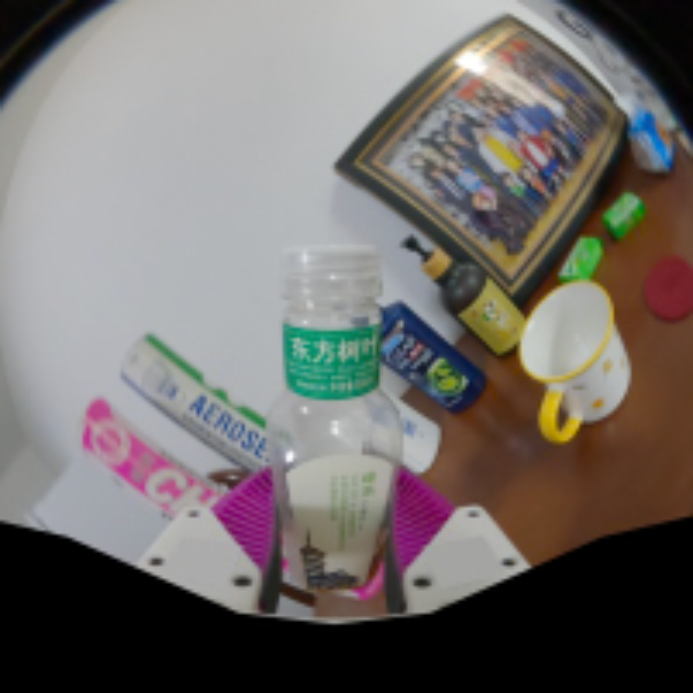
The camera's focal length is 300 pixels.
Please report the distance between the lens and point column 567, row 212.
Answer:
32.7 cm
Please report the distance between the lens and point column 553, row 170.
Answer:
31.2 cm
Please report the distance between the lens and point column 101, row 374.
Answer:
55.5 cm
